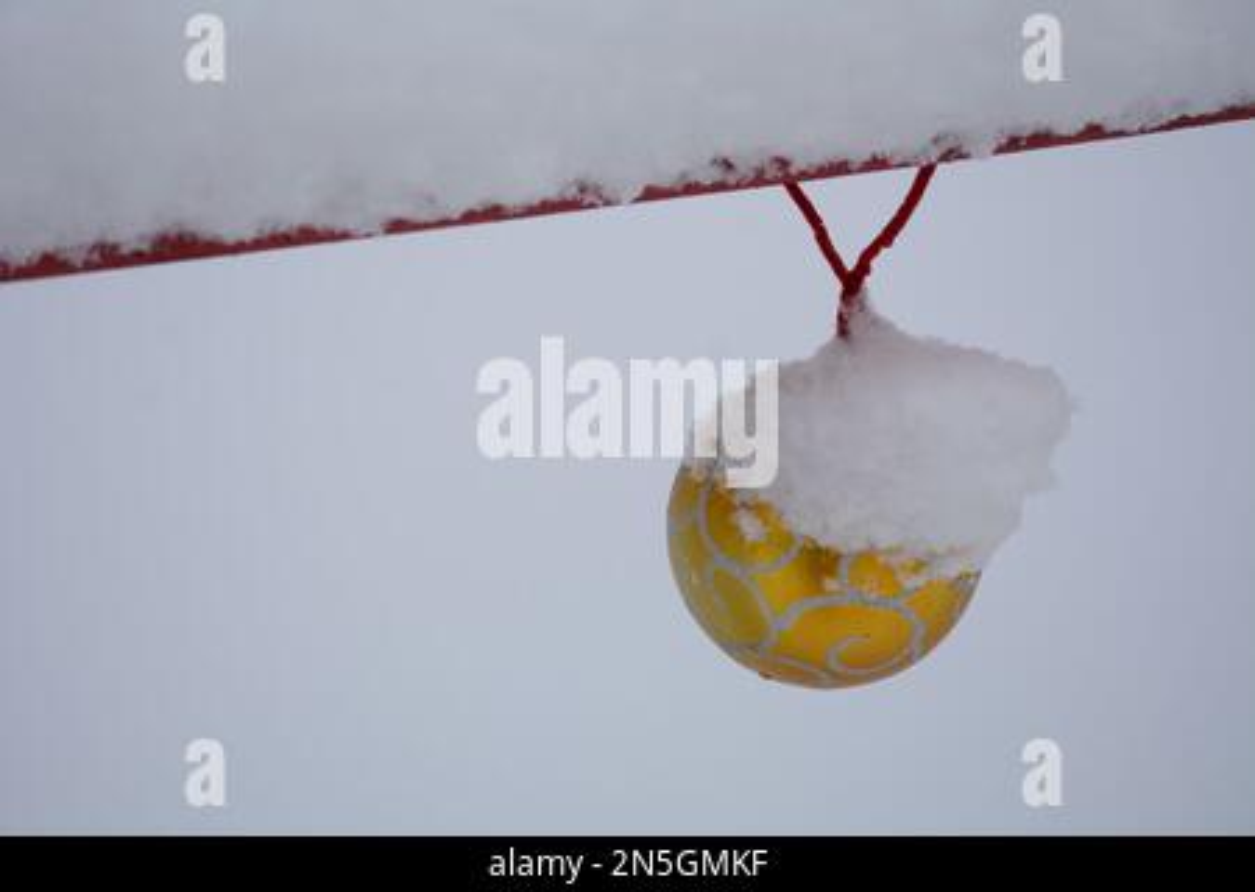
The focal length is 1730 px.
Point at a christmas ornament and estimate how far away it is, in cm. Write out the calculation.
Pixel: (863, 491)
Edges: (751, 664), (930, 168)
Size in pixels = √((930 - 751)² + (664 - 168)²) = 527 px
Real size ≈ 9.8 cm
Distance = focal length · real size / size in pixels = 1730 · 9.8 / 527 = 32.2 cm
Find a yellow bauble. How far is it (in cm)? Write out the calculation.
Pixel: (801, 592)
Edges: (667, 542), (935, 642)
Size in pixels = √((935 - 667)² + (642 - 542)²) = 286 px
Real size ≈ 5.4 cm
Distance = focal length · real size / size in pixels = 1730 · 5.4 / 286 = 32.7 cm
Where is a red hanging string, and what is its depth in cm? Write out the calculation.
Pixel: (868, 252)
Edges: (838, 335), (924, 165)
Size in pixels = √((924 - 838)² + (335 - 165)²) = 191 px
Real size ≈ 3.7 cm
Distance = focal length · real size / size in pixels = 1730 · 3.7 / 191 = 33.5 cm
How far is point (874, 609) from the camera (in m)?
0.325
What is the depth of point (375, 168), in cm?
23.7
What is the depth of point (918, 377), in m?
0.318
